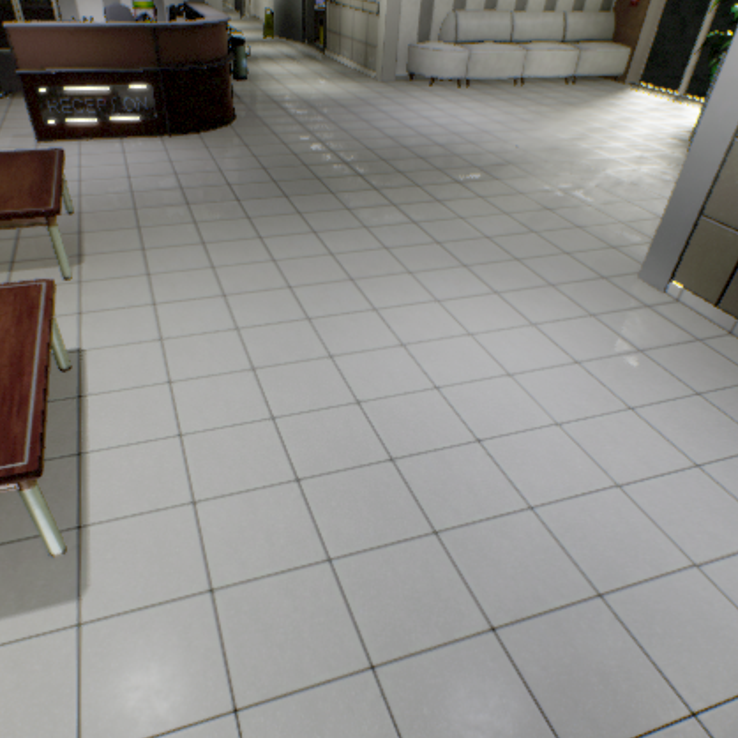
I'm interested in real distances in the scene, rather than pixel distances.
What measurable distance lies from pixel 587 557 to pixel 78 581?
2.14m

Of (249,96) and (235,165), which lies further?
(249,96)

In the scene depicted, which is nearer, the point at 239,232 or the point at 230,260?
the point at 230,260

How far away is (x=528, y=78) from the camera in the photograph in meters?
12.9

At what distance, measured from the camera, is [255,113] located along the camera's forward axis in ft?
29.9

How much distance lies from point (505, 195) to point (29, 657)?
6.06 m

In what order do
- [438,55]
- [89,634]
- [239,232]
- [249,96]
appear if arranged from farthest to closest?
1. [438,55]
2. [249,96]
3. [239,232]
4. [89,634]

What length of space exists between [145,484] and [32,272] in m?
2.66

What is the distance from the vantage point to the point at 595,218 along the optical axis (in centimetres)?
602

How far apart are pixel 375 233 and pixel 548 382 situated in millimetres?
2476

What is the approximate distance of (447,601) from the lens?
2.19 m

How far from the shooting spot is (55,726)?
1675 millimetres

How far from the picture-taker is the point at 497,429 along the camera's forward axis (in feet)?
10.2

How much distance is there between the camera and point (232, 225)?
537 cm

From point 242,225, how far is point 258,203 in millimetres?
581

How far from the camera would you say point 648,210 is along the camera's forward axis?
628cm

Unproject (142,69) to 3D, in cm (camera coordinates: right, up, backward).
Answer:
(-277, 357, -722)

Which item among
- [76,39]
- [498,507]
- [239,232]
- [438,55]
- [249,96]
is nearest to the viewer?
[498,507]

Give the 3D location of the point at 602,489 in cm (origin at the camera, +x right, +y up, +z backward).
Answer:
(114, -61, -279)

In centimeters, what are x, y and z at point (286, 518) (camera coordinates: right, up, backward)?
(-38, -69, -249)

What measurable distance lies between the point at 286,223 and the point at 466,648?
14.3 feet

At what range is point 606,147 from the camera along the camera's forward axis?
8386mm

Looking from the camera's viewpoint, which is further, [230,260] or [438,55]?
[438,55]
